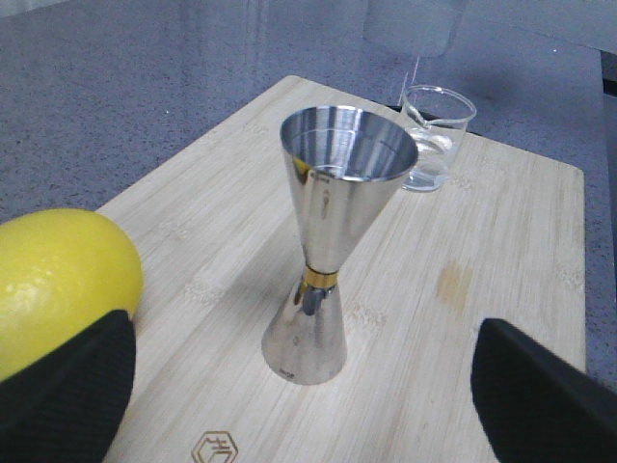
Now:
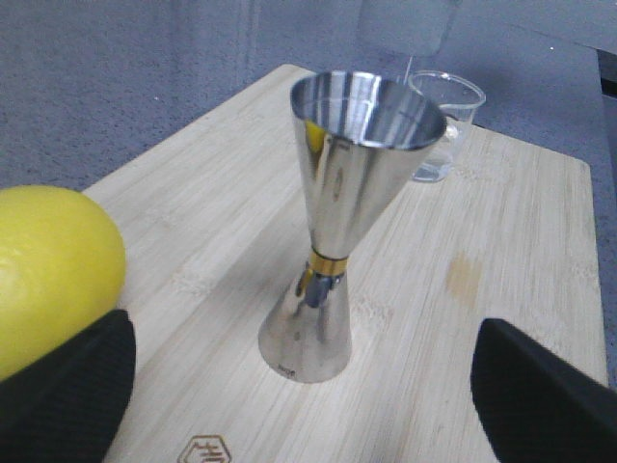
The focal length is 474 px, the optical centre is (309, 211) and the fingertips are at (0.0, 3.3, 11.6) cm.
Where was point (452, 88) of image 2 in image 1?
[445, 101]
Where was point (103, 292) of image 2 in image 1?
[123, 304]
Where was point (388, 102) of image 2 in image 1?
[369, 132]
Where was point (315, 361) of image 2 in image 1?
[312, 365]
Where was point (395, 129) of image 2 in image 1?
[376, 157]
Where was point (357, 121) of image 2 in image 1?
[342, 148]
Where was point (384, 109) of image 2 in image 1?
[366, 138]
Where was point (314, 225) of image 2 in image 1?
[306, 244]
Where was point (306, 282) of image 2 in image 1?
[302, 292]
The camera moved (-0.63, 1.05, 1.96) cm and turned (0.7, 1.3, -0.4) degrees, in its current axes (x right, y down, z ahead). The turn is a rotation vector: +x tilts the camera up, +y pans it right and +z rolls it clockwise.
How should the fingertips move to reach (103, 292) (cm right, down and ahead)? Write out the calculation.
Match in image 1: (123, 304)
Lens distortion: small
With the camera's turn undone = (123, 304) rotated by (-0.7, -1.3, 0.4) degrees = (109, 310)
Parallax in y = 310 − 292 = 18 px
Pixels from centre = 310 − 211 = 99 px
Depth = (focal length × move down − pixels from centre × move ahead) ÷ parallax = (474 × 1.05 − 99 × 1.96) ÷ 18 = (497.7 − 194.04) ÷ 18 = 303.66 ÷ 18 = 16.9 cm
Right of the camera = (x − centre x) × depth ÷ focal length = (103 − 309) × 16.9 ÷ 474 = -7.3 cm
Down from the camera = (y − centre y) × depth ÷ focal length = (292 − 211) × 16.9 ÷ 474 = 2.9 cm
From the fingertips = (right, down, depth) − fingertips = (-7.3, 2.9, 16.9) − (0.0, 3.3, 11.6) = (-7.3, -0.4, 5.3) cm
Between the fingers? no
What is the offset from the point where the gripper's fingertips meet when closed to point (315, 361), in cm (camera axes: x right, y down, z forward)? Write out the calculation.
Match in image 1: (312, 365)
Lens distortion: small
With the camera's turn undone = (312, 365) rotated by (-0.7, -1.3, 0.4) degrees = (300, 371)
Parallax in x = 300 − 315 = -15 px
Pixels from centre = 300 − 309 = -9 px
Depth = (focal length × move right − pixels from centre × move ahead) ÷ parallax = (474 × (-0.63) − (-9) × 1.96) ÷ (-15) = (-298.62 − (-17.64)) ÷ (-15) = -280.98 ÷ (-15) = 18.7 cm
Right of the camera = (x − centre x) × depth ÷ focal length = (315 − 309) × 18.7 ÷ 474 = 0.2 cm
Down from the camera = (y − centre y) × depth ÷ focal length = (361 − 211) × 18.7 ÷ 474 = 5.9 cm
From the fingertips = (right, down, depth) − fingertips = (0.2, 5.9, 18.7) − (0.0, 3.3, 11.6) = (0.2, 2.6, 7.1) cm
Between the fingers? no
